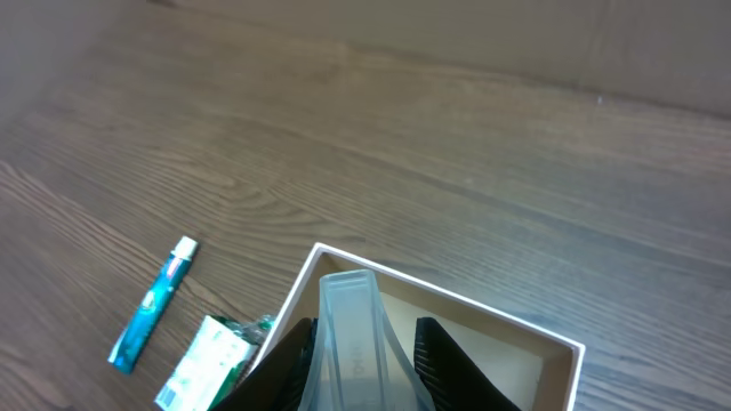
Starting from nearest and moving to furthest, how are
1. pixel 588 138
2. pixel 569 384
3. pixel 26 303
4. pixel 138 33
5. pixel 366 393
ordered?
pixel 366 393
pixel 569 384
pixel 588 138
pixel 26 303
pixel 138 33

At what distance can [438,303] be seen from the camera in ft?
0.928

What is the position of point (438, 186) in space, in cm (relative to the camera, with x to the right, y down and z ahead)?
(8.0, -1.8, 39.3)

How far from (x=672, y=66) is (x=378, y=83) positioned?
320 millimetres

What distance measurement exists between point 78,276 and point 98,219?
0.249ft

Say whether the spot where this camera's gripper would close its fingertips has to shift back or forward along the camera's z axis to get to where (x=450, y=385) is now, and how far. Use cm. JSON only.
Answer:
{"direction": "back", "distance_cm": 3.1}

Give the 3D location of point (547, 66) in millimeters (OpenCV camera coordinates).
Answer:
(215, -159, 426)

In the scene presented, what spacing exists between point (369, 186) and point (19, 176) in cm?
54.6

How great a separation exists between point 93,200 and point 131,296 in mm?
172

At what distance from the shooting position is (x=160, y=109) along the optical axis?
0.553 m

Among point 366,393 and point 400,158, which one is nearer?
point 366,393

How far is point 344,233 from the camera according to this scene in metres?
0.393

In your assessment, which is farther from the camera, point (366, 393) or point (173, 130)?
point (173, 130)

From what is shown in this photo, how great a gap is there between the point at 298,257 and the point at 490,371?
0.691ft

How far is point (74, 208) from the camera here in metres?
0.499

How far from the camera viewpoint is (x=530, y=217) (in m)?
0.357

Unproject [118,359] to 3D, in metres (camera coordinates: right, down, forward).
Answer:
(-0.249, 0.159, 0.375)

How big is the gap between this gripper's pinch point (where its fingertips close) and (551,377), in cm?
24.6

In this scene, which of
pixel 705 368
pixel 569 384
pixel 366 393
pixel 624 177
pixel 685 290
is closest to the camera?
pixel 366 393

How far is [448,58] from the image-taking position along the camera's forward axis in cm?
46.9

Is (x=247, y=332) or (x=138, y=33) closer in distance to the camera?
(x=247, y=332)

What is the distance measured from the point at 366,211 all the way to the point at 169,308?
0.778 feet

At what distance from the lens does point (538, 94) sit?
0.418m

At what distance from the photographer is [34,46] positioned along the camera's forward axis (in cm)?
72.7

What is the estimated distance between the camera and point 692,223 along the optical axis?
12.70 inches

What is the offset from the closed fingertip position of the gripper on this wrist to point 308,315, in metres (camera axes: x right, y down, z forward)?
(-0.041, 0.052, 0.193)

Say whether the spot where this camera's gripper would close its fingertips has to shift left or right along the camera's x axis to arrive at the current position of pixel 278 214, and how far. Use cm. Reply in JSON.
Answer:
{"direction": "left", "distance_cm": 9.5}
